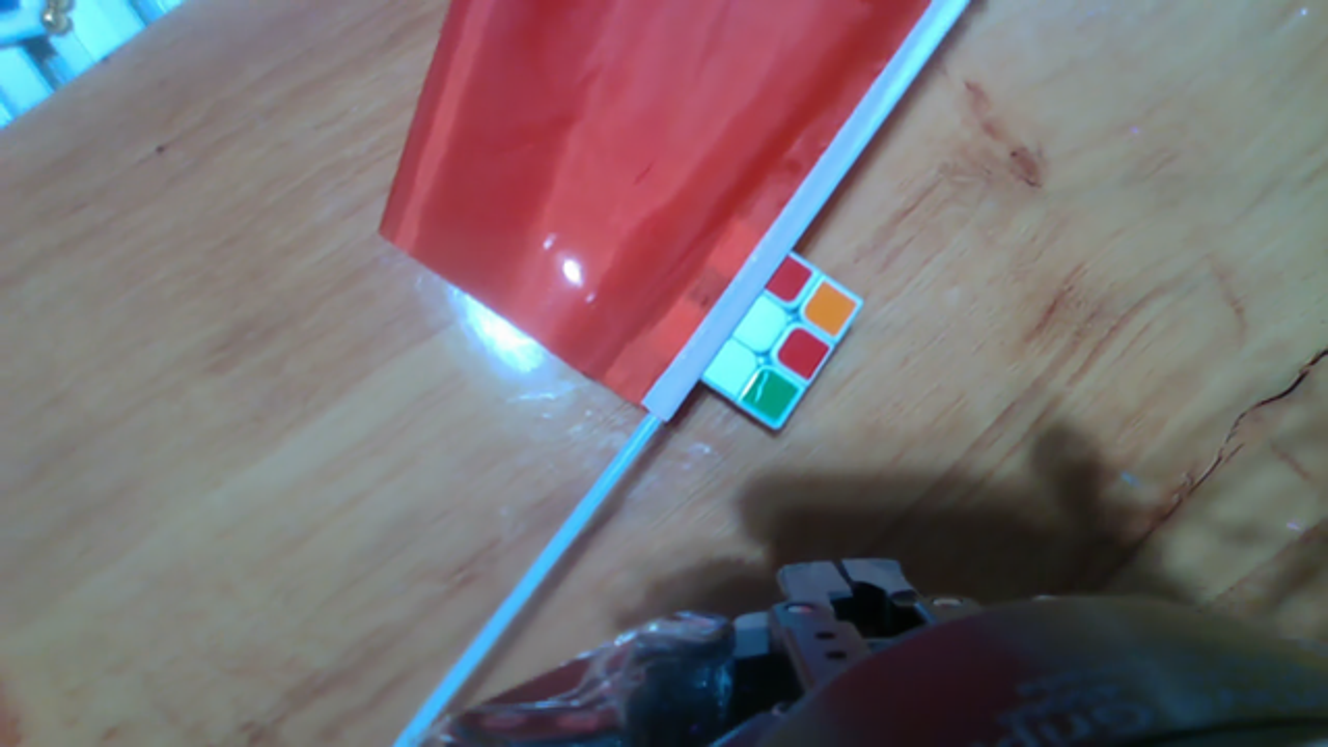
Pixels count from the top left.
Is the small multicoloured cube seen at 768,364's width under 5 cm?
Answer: Yes
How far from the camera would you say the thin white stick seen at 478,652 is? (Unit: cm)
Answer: 37.6 cm
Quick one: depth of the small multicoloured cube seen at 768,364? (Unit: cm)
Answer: 32.5 cm
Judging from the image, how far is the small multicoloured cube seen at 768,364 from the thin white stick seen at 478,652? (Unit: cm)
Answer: 16.8 cm
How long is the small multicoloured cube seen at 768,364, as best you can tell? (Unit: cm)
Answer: 5.4 cm
